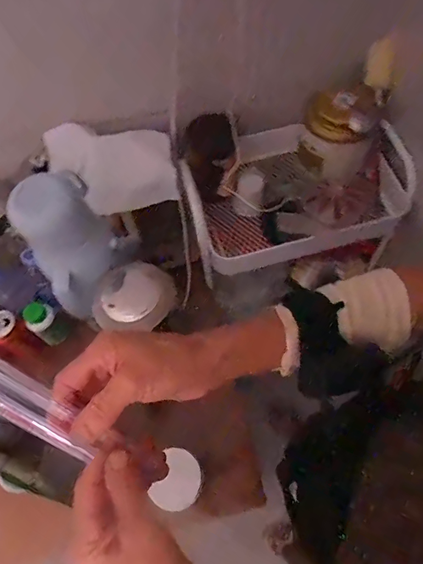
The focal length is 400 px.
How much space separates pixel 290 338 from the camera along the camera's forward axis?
12.70 inches

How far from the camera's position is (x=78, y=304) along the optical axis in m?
0.615

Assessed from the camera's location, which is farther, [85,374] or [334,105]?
[334,105]

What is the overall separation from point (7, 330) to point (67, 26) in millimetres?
574

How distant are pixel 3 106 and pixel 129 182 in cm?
33.7

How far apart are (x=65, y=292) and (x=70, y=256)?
0.056 metres

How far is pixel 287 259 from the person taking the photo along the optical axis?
79.8cm

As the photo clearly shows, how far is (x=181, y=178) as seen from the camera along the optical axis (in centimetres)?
75.7

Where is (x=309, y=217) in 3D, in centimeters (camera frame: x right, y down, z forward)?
(19.0, -12.6, 78.4)

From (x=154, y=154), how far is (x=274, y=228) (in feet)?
0.937

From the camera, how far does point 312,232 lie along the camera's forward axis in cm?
79.7

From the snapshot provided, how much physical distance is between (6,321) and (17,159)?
1.332 ft

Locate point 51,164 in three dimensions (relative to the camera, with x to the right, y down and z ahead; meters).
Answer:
(-0.321, -0.235, 0.805)

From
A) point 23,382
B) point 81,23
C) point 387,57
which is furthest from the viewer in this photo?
point 81,23

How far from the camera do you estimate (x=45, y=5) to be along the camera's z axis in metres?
0.719

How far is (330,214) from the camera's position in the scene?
77.7 cm

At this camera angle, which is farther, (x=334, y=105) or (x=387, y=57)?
(x=334, y=105)

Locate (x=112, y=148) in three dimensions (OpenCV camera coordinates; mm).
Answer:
(-196, -266, 799)

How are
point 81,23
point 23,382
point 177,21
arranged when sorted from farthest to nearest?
point 81,23, point 177,21, point 23,382

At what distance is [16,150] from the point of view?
93.7cm

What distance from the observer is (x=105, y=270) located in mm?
620

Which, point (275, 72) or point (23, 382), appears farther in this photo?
point (275, 72)

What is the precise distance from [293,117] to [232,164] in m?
0.158
